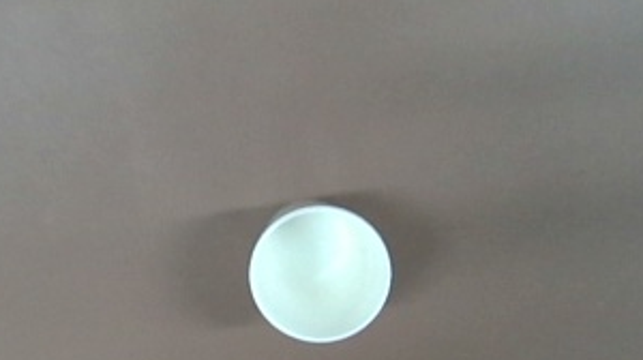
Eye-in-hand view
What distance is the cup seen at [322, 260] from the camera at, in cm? Around 51.8 cm.
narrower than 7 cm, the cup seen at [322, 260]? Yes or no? No.
